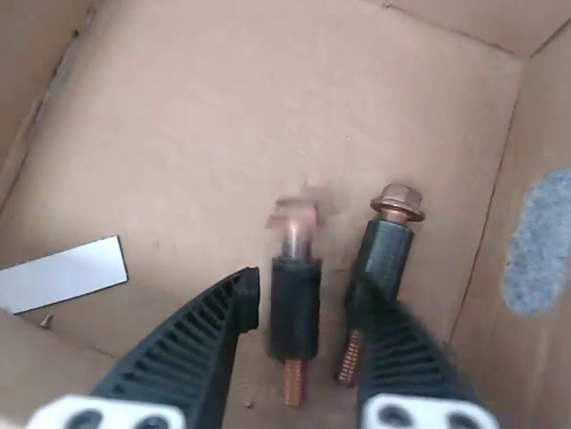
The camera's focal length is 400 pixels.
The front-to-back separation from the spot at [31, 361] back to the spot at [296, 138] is 5.3cm.
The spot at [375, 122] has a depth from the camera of 17.1cm.
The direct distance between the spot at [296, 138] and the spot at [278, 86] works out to 2.4cm.
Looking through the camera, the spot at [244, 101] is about 16.9cm away.
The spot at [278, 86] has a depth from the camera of 17.1cm.
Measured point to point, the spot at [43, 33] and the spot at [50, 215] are 6.9cm apart.
